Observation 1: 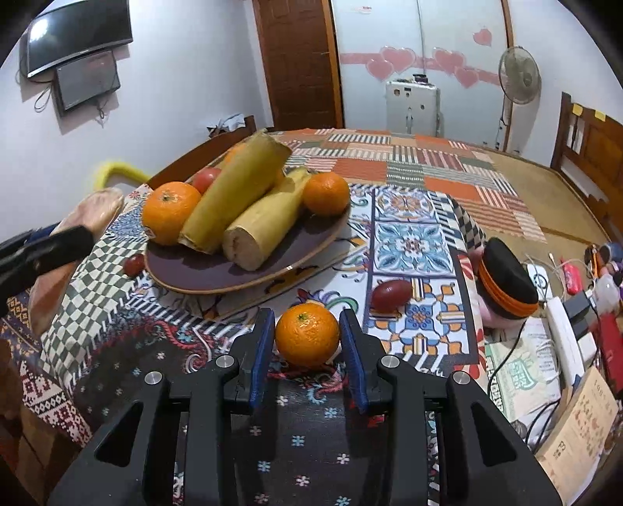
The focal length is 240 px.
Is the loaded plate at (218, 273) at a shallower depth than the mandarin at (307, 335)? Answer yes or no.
No
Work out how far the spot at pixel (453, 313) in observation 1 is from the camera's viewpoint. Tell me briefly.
It's roughly 132 millimetres from the lens.
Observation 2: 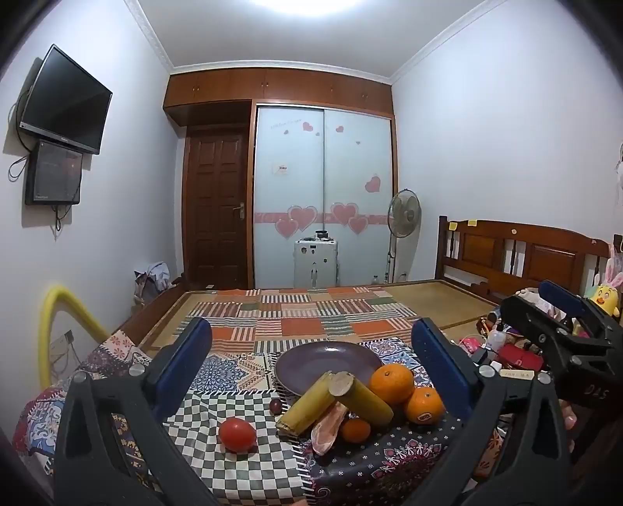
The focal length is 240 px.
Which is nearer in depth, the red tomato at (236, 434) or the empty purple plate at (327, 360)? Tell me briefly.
It's the red tomato.
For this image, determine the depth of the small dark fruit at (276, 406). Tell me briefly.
302 millimetres from the camera.
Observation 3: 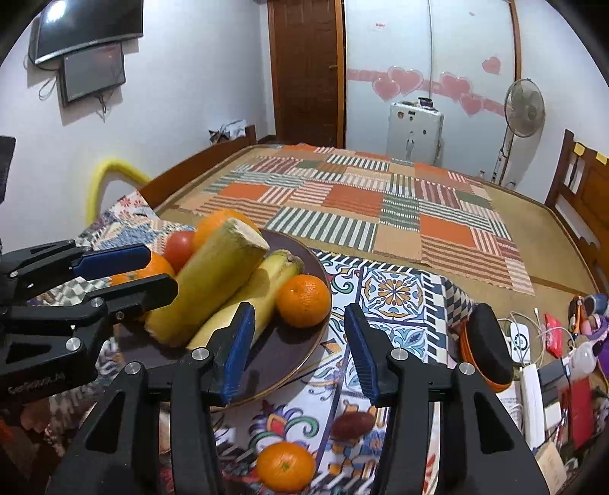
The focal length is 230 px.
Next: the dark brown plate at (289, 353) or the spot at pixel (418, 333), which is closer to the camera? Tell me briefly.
Pretty sure it's the dark brown plate at (289, 353).
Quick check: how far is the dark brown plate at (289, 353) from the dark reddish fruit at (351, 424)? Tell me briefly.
64 millimetres
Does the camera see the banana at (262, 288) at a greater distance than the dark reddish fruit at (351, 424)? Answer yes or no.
Yes
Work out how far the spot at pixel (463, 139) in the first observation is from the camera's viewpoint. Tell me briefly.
1511 millimetres, roughly.
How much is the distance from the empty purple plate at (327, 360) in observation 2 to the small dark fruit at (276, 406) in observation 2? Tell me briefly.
That's roughly 163 millimetres.
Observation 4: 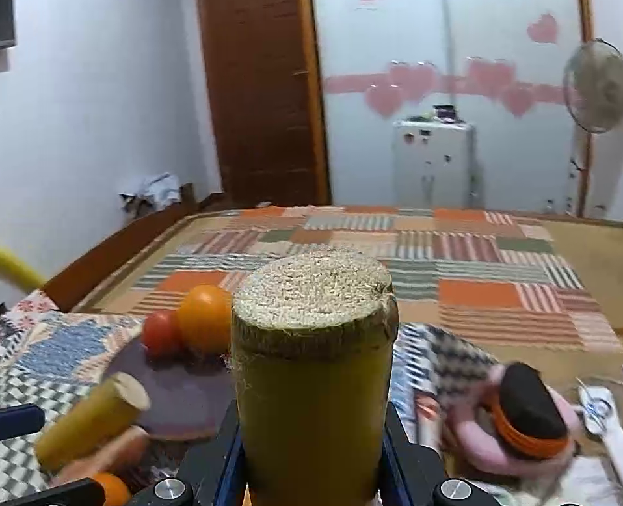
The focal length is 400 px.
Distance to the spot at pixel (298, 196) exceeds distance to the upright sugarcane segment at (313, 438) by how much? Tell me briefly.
About 2885 millimetres further away.
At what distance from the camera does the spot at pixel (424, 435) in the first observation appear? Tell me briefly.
44 millimetres.
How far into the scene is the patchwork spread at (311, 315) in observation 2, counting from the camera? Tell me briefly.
The depth is 1137 millimetres.
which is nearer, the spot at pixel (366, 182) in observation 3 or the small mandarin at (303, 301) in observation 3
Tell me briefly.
The small mandarin at (303, 301) in observation 3 is nearer the lens.
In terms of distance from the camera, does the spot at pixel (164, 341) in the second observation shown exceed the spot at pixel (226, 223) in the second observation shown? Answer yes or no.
No
